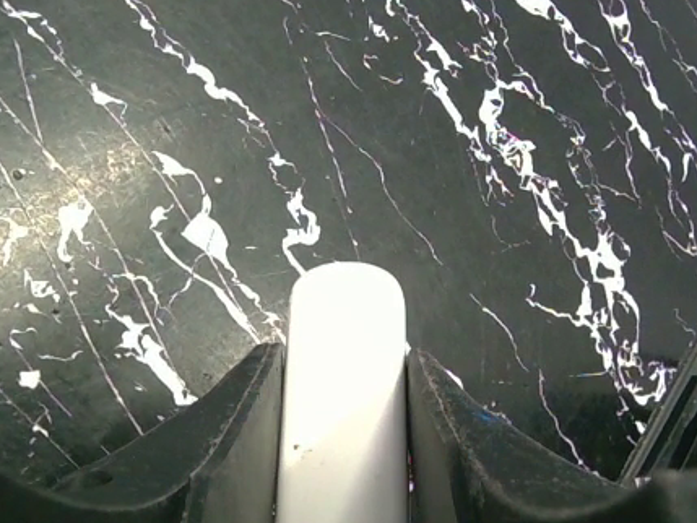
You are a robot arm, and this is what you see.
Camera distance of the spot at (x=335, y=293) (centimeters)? 13.8
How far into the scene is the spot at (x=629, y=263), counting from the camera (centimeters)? 38.5
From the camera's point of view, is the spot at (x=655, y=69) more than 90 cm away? nope
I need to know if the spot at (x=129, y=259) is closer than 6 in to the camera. nope
